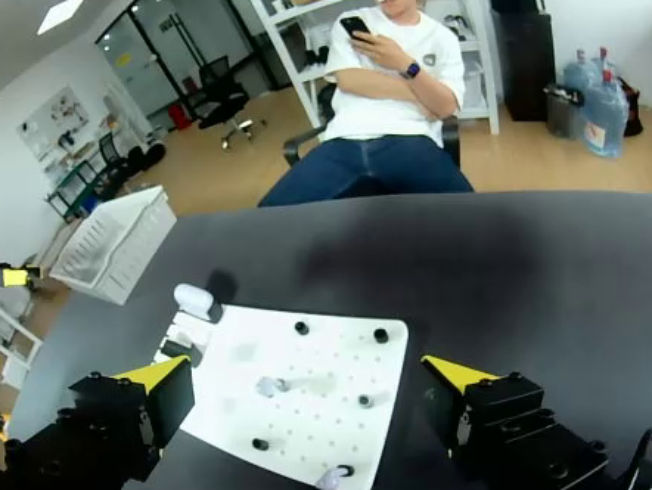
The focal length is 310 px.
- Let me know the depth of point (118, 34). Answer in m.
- Point (118, 34) has a depth from the camera of 3.05 m.
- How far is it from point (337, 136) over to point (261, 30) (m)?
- The straight-line distance between point (337, 136) and point (261, 30) is 3.12 m.
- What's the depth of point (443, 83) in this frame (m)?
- Point (443, 83) sits 0.84 m from the camera.
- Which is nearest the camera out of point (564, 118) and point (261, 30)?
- Checking point (564, 118) against point (261, 30), the one with less depth is point (564, 118).
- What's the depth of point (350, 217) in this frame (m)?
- The distance from the camera to point (350, 217) is 0.40 m.
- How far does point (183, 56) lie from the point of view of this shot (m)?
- Seen from the camera, point (183, 56) lies at a depth of 3.44 m.
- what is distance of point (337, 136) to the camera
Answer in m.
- Looking through the camera, point (337, 136) is about 1.02 m away.
